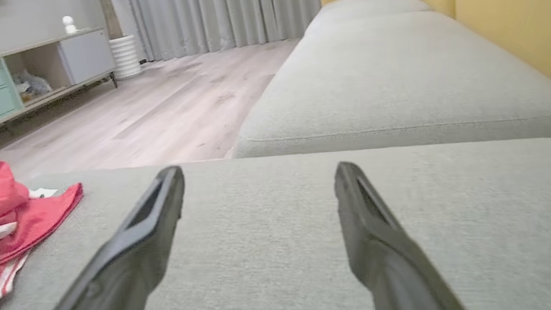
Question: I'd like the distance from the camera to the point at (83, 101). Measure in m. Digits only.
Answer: 2.796

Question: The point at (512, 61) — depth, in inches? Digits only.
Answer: 28.3

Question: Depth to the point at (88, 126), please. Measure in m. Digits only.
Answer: 2.139

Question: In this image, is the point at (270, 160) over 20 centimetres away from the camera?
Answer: yes

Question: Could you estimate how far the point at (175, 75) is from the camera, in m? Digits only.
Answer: 3.036

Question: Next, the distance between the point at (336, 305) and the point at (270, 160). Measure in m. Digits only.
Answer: 0.246

